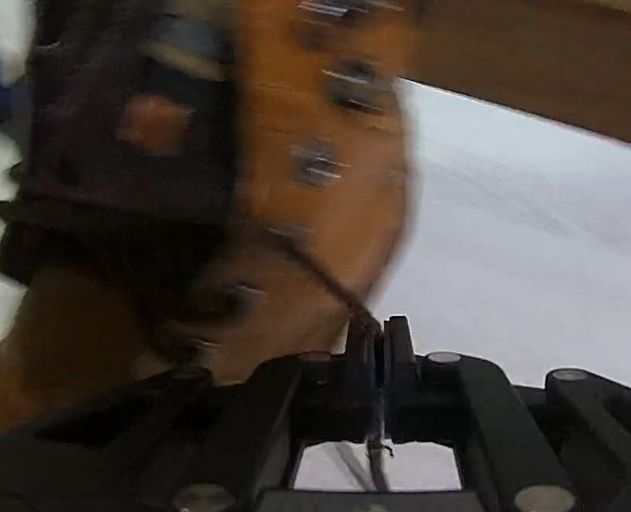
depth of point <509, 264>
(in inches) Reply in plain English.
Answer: The estimated depth of point <509, 264> from the camera is 9.6in.
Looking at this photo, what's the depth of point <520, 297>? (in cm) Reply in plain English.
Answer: Along the camera's viewing axis, point <520, 297> is 23.4cm out.
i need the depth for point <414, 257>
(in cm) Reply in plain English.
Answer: Along the camera's viewing axis, point <414, 257> is 24.7cm out.
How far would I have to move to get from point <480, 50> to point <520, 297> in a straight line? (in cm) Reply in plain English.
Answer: The distance of point <480, 50> from point <520, 297> is about 129.2cm.
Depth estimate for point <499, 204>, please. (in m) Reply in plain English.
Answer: The distance between the lens and point <499, 204> is 0.262m.
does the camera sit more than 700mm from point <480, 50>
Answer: yep
